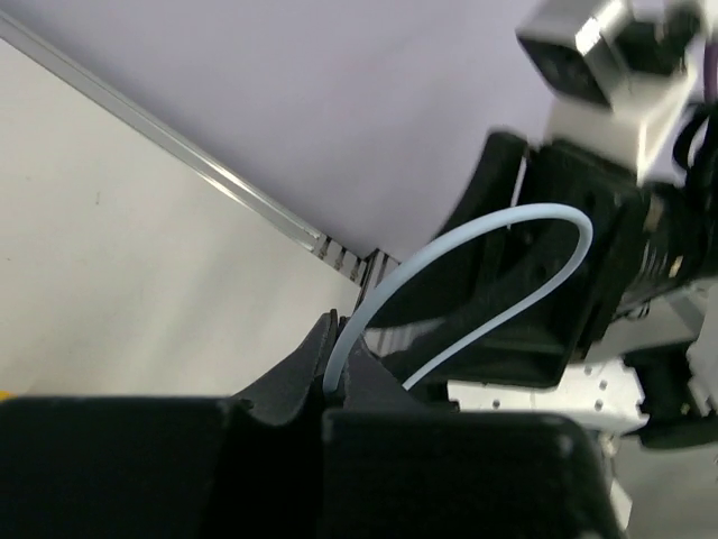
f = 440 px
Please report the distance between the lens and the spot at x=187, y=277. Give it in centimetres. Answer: 49.9 cm
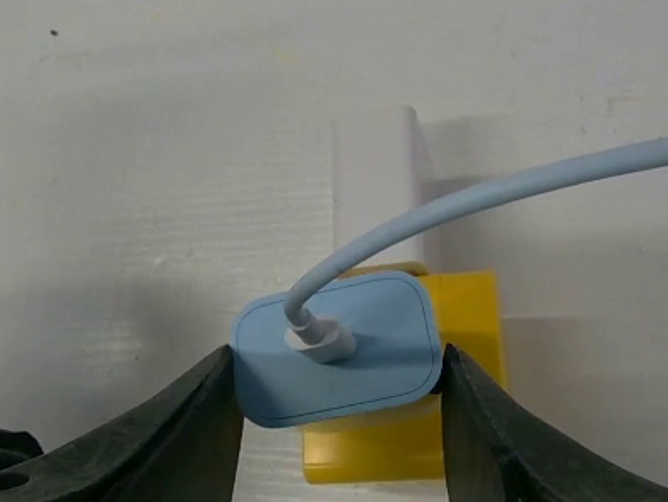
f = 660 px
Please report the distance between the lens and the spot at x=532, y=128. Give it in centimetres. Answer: 25.6 cm
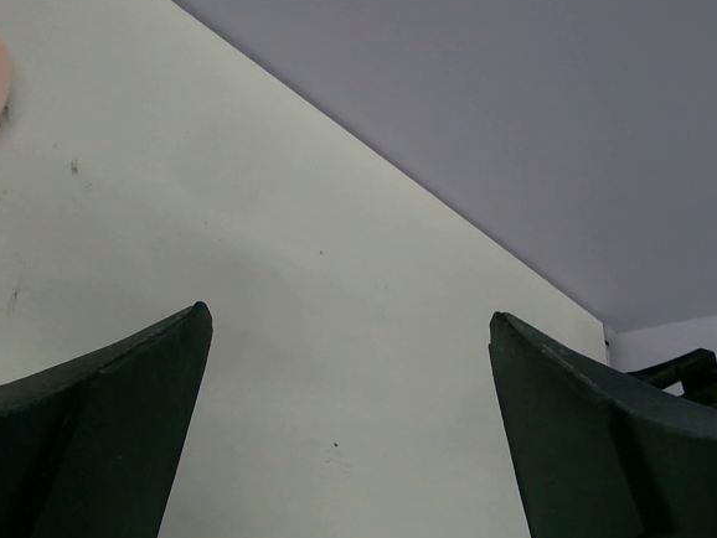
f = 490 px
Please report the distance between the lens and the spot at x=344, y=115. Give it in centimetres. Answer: 47.7 cm
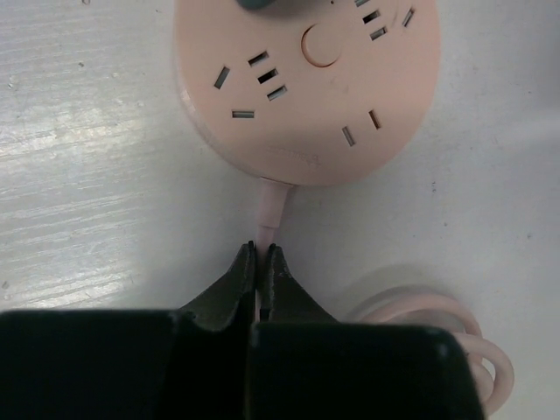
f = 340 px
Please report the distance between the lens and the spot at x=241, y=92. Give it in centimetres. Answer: 11.6 cm
